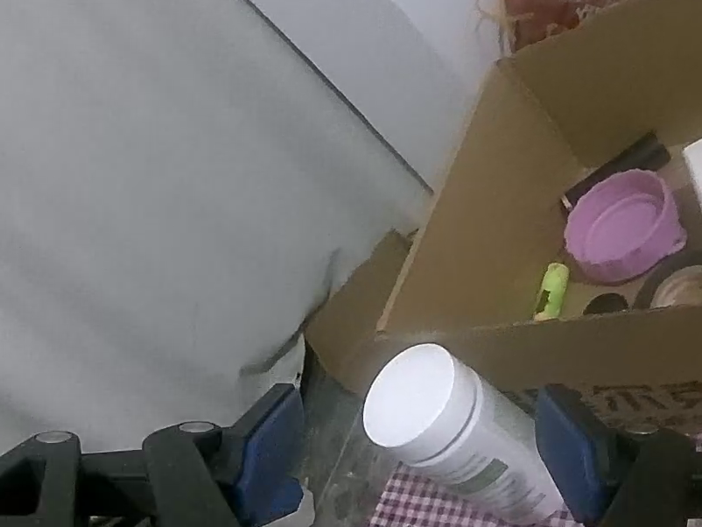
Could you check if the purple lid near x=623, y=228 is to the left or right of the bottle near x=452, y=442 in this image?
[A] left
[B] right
B
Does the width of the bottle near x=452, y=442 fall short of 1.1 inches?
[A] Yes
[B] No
B
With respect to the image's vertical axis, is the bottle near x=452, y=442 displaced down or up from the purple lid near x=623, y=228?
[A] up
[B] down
B
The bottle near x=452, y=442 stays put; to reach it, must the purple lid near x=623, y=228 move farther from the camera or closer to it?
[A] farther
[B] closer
B
